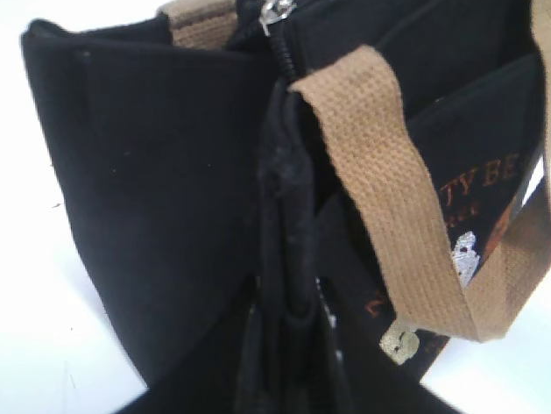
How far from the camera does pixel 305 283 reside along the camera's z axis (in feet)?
0.30

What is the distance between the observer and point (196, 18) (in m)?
0.13

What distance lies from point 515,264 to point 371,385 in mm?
173

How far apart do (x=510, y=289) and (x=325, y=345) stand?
16.6 cm

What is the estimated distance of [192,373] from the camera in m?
0.07

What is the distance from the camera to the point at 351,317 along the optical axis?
9.4cm

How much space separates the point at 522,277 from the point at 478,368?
77mm

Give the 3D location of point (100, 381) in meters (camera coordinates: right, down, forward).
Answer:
(-0.096, 0.095, 0.241)

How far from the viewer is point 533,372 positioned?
25.5cm

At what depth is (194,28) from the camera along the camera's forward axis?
0.418 ft

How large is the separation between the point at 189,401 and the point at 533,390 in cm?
25.6

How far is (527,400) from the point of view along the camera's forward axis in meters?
0.25

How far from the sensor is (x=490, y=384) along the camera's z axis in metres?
0.25

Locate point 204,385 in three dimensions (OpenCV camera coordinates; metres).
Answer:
(-0.011, 0.028, 0.070)

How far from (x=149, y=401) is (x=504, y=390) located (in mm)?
249

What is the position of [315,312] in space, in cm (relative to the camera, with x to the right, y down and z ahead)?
(0.9, 2.3, 9.6)

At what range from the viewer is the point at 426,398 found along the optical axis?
67 mm

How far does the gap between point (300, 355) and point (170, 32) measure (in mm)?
96
